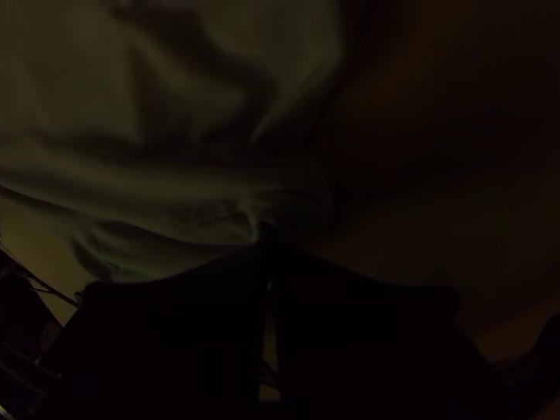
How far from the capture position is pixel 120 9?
7.1 centimetres

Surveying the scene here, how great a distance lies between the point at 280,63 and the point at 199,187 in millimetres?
61

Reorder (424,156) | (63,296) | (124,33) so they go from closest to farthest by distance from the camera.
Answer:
(124,33) < (424,156) < (63,296)

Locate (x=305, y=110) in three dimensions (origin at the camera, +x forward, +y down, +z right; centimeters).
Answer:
(8.7, -3.4, 0.9)

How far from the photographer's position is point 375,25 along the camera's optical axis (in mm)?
81

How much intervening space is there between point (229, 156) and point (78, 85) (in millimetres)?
90

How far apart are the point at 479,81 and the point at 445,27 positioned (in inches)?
1.11

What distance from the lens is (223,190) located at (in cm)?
11.0

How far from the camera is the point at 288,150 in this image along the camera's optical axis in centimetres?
9.9

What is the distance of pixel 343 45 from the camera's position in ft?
0.24

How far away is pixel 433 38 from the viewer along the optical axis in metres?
0.08

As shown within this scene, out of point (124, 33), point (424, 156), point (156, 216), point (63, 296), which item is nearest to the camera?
point (124, 33)

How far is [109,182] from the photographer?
120 millimetres

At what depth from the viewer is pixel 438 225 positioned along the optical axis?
0.12m

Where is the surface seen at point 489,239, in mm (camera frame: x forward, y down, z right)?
(122, 22, 123)

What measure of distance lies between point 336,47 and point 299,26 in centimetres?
1.4

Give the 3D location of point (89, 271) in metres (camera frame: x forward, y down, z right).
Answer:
(0.190, 0.061, -0.168)

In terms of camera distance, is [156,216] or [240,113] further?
[156,216]

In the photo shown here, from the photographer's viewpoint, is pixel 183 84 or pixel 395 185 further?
pixel 395 185

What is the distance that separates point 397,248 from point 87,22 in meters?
0.19

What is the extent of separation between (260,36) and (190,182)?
0.217ft

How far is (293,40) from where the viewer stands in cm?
7.3

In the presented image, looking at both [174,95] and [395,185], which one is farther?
[395,185]
